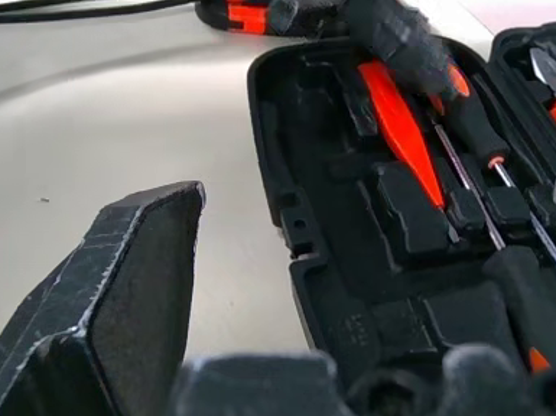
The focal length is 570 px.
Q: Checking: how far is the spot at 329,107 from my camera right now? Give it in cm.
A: 30.3 cm
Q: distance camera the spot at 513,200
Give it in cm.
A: 25.1 cm
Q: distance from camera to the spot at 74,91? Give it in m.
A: 0.319 m
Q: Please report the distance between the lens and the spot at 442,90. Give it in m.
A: 0.287 m
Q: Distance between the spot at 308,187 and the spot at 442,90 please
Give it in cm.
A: 9.1 cm
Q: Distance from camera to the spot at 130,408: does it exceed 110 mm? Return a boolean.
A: False
